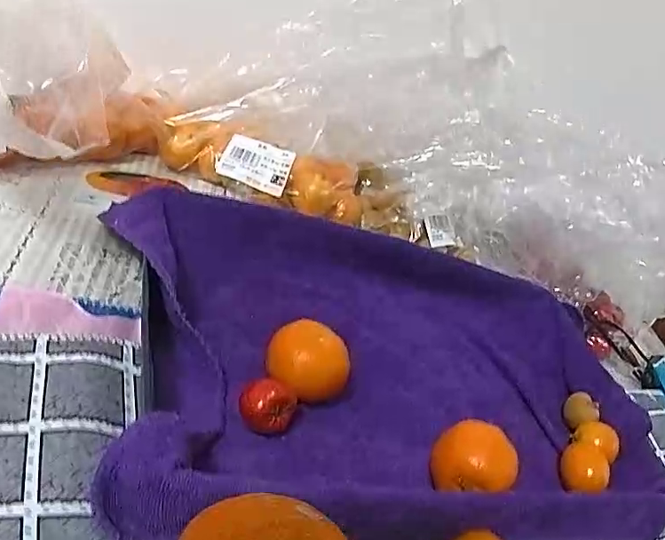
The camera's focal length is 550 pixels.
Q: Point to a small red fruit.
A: (268, 405)
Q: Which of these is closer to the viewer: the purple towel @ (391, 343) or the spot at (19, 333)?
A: The spot at (19, 333), I think.
